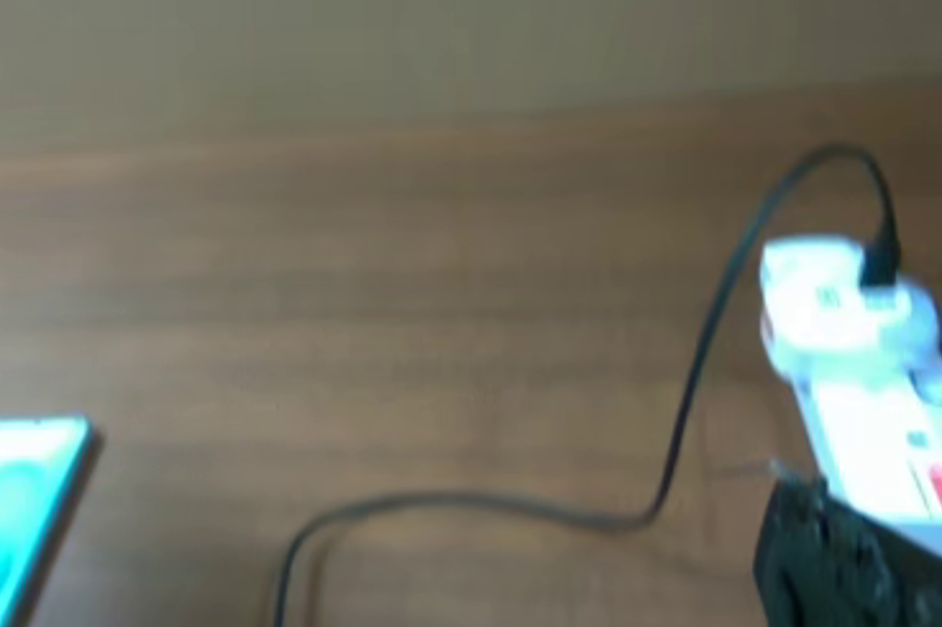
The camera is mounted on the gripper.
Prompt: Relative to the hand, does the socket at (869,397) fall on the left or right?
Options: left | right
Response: right

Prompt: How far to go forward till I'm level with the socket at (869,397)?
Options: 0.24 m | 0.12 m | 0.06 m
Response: 0.24 m

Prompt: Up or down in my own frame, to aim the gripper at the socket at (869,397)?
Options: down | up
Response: down

